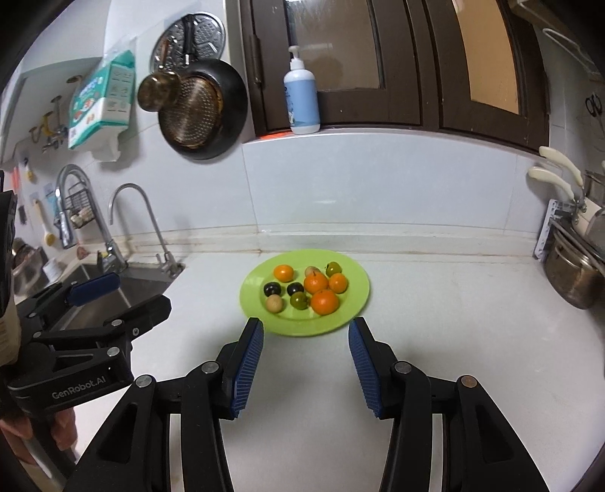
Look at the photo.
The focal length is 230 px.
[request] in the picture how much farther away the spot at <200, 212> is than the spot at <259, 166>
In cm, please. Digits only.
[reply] 8.6
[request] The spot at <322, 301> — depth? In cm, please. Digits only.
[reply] 32.9
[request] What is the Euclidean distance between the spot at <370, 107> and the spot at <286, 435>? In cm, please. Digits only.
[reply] 55.4
